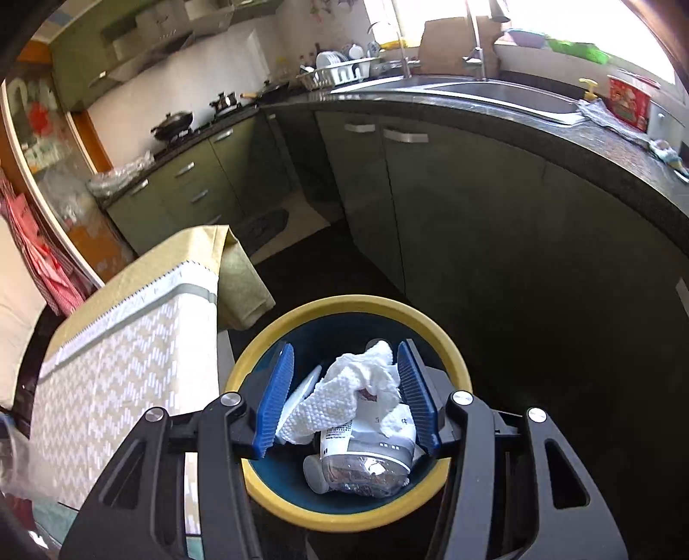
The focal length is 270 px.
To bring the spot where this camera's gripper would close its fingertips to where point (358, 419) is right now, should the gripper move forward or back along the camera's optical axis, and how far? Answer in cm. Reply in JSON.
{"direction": "forward", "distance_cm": 7.6}

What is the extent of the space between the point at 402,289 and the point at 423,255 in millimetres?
292

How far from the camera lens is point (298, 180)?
5.613 feet

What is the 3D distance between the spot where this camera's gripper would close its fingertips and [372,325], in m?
0.158

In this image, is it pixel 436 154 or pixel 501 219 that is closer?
pixel 501 219

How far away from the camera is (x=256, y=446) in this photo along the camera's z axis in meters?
0.062

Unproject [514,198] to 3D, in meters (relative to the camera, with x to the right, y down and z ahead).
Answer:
(0.260, -0.130, 0.324)

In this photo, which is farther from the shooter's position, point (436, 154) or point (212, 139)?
point (212, 139)

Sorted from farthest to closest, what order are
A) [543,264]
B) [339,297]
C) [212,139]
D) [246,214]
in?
[246,214]
[212,139]
[543,264]
[339,297]

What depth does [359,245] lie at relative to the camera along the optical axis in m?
1.194

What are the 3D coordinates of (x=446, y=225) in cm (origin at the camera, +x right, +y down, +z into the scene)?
(22.5, -12.6, 53.2)

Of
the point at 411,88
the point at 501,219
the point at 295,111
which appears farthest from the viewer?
the point at 295,111

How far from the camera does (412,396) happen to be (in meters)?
0.094

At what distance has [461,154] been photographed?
1.229 ft

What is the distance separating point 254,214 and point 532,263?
1.832 metres

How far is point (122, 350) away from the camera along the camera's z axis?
253 mm

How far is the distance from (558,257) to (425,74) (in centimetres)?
92.8

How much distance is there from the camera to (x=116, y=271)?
1220 mm

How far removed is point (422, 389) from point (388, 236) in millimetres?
798

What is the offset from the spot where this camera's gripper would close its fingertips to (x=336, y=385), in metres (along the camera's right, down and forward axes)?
(-0.006, 0.048, 0.082)

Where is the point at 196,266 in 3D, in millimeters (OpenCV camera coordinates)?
(-210, -26, 343)

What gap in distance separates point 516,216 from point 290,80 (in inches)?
75.60

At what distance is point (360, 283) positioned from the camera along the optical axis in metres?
1.152

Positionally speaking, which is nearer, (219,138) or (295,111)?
(295,111)

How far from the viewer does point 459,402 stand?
0.073 meters

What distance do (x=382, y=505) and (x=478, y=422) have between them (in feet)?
0.535

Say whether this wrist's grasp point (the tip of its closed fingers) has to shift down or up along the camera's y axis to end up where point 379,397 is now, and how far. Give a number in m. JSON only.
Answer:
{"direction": "down", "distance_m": 0.055}
